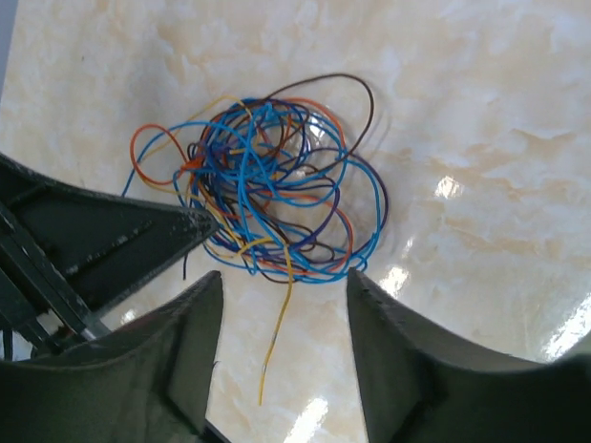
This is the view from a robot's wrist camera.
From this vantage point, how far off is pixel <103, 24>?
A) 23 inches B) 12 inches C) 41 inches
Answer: B
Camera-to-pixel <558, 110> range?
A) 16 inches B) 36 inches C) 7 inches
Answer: C
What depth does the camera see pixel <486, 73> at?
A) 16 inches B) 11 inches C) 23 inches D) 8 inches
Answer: D
